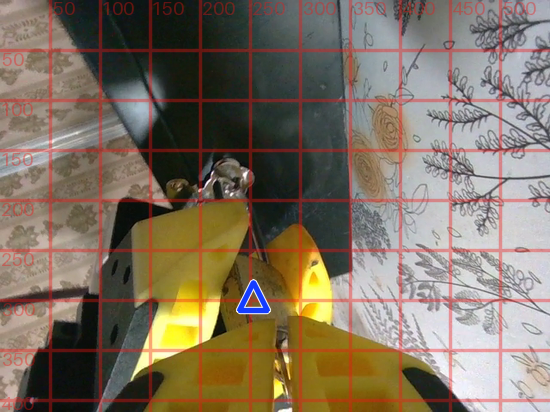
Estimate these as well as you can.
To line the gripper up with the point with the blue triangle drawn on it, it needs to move 0.8 centimeters left.
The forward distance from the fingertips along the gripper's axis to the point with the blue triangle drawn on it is 0.8 centimeters.
